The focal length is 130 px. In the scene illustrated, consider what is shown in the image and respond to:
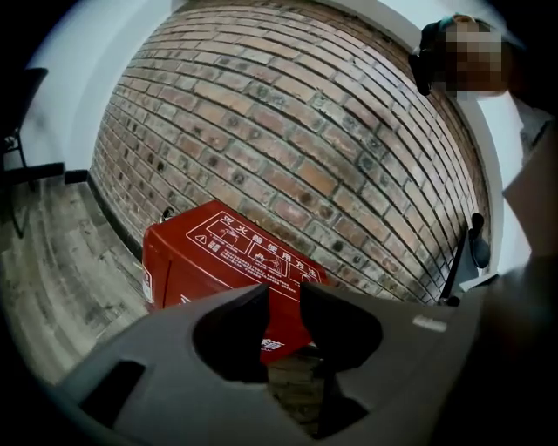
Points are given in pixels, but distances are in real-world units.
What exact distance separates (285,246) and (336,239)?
6.35 inches

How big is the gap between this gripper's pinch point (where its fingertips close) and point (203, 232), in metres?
0.173

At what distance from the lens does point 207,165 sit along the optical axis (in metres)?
0.336

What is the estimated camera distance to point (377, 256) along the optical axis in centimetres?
38.3

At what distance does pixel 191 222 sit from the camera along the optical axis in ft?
0.660

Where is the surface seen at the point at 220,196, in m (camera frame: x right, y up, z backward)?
(-0.179, 0.071, -0.358)

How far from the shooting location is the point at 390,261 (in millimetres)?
386

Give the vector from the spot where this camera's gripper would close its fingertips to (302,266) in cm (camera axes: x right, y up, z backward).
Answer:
(4.3, -5.7, -19.1)

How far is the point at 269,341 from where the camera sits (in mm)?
210

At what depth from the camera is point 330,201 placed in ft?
1.136

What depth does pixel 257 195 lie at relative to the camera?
1.156ft

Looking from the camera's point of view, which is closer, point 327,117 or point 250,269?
point 250,269

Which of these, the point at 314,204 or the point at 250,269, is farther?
the point at 314,204

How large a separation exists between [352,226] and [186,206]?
1.722ft

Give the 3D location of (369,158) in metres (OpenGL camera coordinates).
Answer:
(0.246, 0.174, -0.309)

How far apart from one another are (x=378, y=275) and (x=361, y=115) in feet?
1.761

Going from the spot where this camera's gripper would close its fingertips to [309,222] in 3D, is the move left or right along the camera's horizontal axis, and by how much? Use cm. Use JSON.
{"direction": "right", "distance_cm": 7.2}

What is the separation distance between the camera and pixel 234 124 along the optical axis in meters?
0.303

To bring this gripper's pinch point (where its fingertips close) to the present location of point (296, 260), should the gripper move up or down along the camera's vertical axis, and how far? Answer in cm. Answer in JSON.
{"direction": "down", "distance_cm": 4.3}

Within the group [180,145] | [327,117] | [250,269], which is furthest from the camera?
[180,145]

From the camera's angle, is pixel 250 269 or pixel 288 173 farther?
pixel 288 173

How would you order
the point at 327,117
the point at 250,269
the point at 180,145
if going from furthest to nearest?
1. the point at 180,145
2. the point at 327,117
3. the point at 250,269

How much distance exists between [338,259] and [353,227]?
0.110 m

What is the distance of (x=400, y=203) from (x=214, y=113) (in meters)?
0.632

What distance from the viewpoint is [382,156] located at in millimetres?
303

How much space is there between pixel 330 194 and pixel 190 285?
0.368 meters

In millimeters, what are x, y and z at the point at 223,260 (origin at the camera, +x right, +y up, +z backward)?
(-88, -61, -186)
